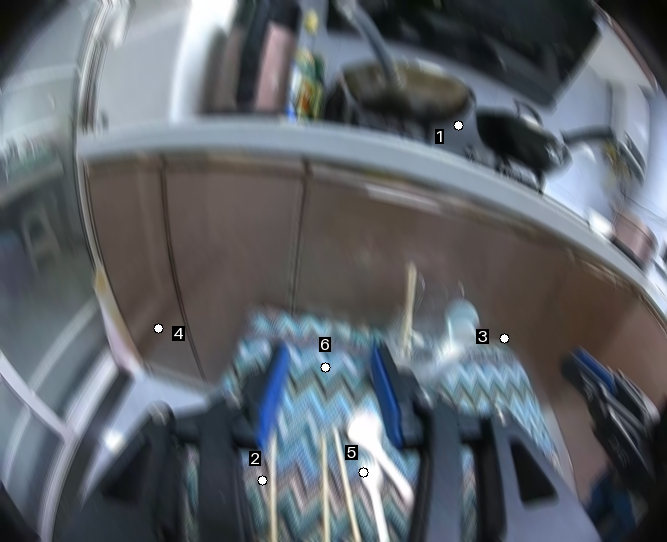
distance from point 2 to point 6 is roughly 21.2 centimeters
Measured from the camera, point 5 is 26.1 centimeters away.
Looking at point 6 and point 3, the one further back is point 3.
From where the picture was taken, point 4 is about 57.2 centimeters away.
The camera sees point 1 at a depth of 72.8 centimeters.
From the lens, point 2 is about 23.1 centimeters away.
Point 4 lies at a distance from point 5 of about 60.7 centimeters.
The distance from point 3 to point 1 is 74.5 centimeters.
